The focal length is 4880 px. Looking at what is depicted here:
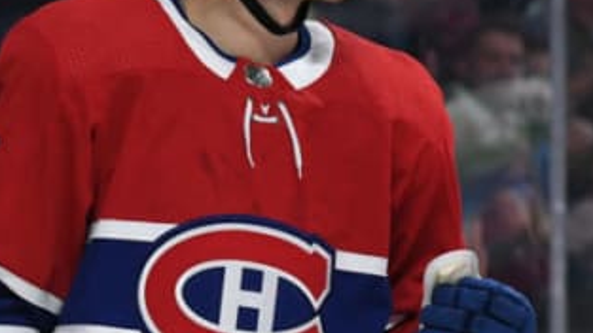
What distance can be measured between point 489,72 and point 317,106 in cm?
857

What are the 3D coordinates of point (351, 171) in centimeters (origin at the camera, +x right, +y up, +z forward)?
(7, -1, 580)

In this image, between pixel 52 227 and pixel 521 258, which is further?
pixel 521 258

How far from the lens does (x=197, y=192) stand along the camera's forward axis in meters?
5.64

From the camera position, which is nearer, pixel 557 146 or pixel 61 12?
pixel 61 12

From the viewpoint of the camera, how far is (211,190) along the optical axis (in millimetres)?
5655

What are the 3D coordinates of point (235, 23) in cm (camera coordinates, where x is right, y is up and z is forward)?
(-7, 17, 582)

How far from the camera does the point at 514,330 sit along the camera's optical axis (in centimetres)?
573

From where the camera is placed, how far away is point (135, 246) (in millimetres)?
5601

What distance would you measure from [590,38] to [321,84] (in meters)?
9.00

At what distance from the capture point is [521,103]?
14470mm

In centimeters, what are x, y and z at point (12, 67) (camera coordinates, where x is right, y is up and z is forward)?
(-33, 11, 561)

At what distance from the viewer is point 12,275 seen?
554cm

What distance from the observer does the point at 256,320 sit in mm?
5680

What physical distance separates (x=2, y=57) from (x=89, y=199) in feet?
0.66

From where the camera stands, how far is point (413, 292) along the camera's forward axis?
19.8ft

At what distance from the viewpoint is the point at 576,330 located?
48.9 feet

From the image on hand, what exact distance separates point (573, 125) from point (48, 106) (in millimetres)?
9290

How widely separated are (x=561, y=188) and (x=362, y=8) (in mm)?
1180

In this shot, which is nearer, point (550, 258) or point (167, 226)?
point (167, 226)

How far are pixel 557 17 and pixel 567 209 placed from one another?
23.1 inches
